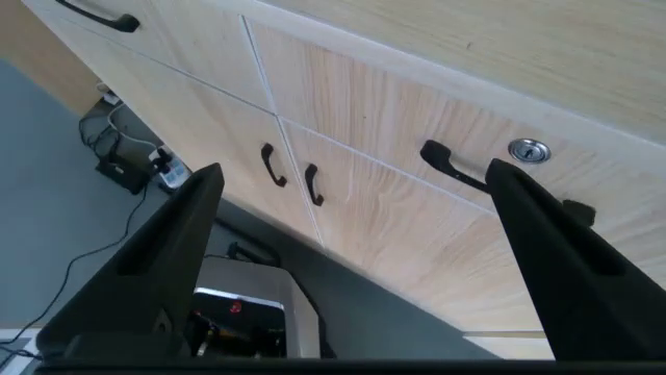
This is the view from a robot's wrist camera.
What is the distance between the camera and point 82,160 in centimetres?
124.1 cm

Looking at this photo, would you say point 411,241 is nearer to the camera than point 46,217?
Yes

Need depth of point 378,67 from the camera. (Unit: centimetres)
23.0 cm

